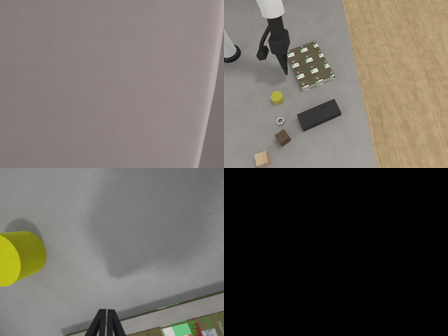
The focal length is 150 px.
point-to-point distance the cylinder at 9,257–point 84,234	2.4 in.
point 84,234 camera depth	5.3 in.
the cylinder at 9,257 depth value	4.6 in.
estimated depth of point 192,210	4.5 in.
